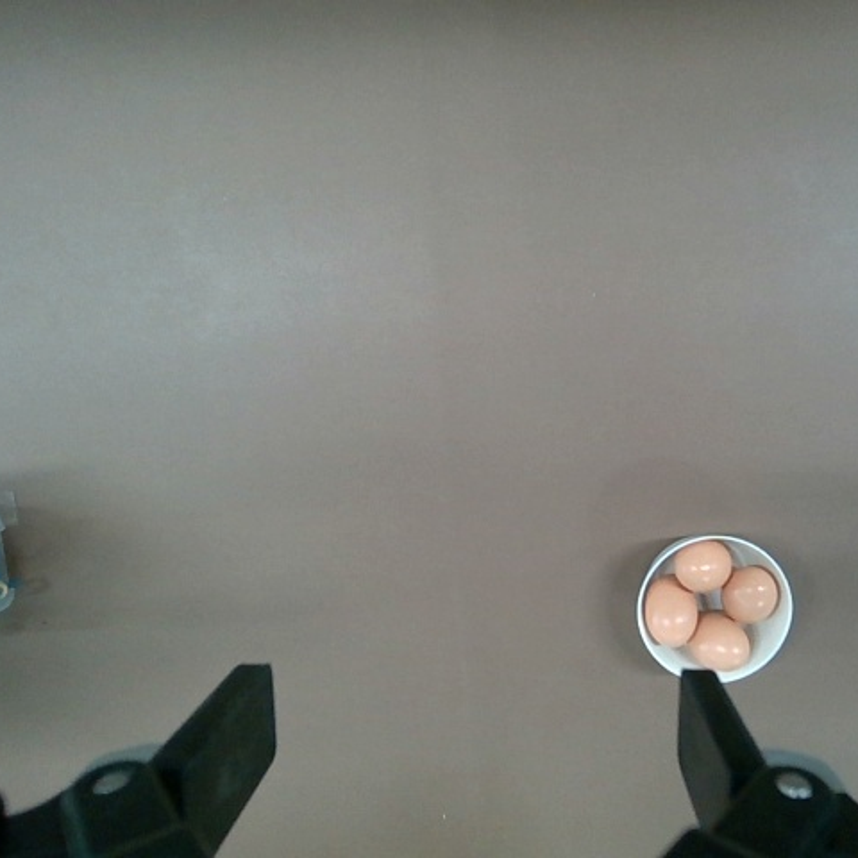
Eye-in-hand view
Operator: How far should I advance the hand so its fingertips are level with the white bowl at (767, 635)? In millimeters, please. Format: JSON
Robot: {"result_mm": 356}
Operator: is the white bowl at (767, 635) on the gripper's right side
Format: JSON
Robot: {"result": true}
